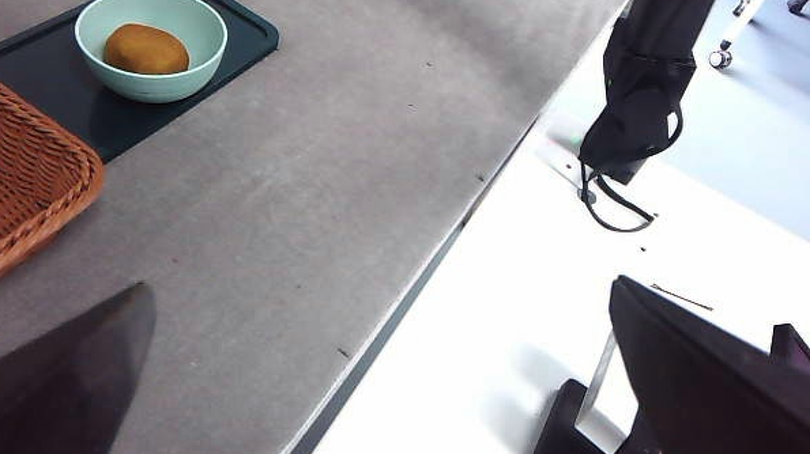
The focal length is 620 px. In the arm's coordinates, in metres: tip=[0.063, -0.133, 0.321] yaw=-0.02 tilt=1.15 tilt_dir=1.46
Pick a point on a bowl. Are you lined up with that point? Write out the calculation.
Bowl: pixel (158, 86)
Spot straight below the gripper: below the picture
Error right in the picture ≈ -0.143 m
Error up in the picture ≈ 0.329 m
Picture right, in the arm's axes = (cos(yaw), sin(yaw)) = (cos(-0.02), sin(-0.02)) = (1.000, -0.020)
Picture up, in the arm's axes = (-sin(yaw), cos(yaw)) = (0.020, 1.000)
Move = error right × picture right + error up × picture up = -0.143 × (1.000, -0.020) + 0.329 × (0.020, 1.000) = (-0.136, 0.332) m
Target = tip + move = (0.063, -0.133) + (-0.136, 0.332) = (-0.073, 0.199) m
Length of the move = √((-0.136)² + 0.332²) = 0.359 m
Lined up (within 0.02 m)? 0.359 ≥ 0.02, so no
